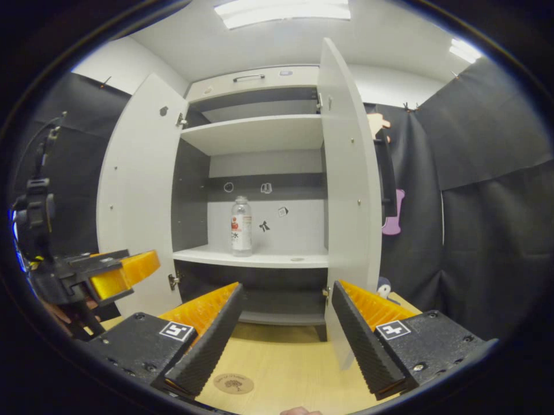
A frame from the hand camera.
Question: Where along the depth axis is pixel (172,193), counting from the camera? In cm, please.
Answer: 53.2 cm from the camera.

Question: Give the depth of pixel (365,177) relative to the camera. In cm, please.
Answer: The camera is 21.2 cm from pixel (365,177).

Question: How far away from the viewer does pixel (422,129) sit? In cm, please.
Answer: Roughly 79.4 cm.

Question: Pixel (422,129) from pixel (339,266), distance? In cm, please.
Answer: I get 115.1 cm.

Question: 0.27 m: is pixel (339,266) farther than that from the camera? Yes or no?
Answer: Yes

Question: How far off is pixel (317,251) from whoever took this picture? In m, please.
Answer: Looks like 0.665 m.

